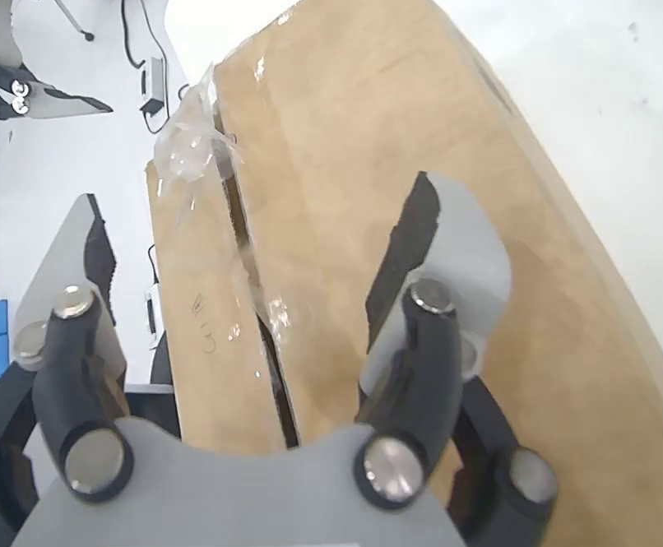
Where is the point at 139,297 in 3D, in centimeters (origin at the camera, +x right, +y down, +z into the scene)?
(-88.5, 13.0, 172.4)

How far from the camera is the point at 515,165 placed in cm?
13.8

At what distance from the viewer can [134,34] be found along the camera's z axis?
181.2cm

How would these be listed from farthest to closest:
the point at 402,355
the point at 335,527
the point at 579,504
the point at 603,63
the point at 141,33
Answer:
the point at 141,33 → the point at 603,63 → the point at 579,504 → the point at 402,355 → the point at 335,527

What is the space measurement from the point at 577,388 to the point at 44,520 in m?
0.133

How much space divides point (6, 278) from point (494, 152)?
3819 mm

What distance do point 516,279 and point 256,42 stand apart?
0.177 meters

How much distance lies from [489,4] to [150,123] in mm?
1779

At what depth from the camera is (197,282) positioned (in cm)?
22.7

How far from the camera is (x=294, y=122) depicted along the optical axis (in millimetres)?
187

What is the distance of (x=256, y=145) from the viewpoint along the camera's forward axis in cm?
19.7

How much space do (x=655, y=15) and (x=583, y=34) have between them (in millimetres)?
39

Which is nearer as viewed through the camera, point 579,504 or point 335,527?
point 335,527

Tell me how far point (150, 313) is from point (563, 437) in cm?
176.0

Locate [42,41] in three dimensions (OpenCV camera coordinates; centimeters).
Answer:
(-247.7, -194.7, 267.3)

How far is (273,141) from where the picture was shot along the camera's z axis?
19.2 centimetres

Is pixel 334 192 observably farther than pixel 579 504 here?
Yes

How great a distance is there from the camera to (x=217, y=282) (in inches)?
8.46

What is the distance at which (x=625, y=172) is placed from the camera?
258mm

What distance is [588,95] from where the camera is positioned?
10.45 inches

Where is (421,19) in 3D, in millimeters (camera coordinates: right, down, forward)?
(38, -103, 153)

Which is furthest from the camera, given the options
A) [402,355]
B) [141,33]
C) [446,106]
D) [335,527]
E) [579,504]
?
[141,33]

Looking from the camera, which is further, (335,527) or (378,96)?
(378,96)
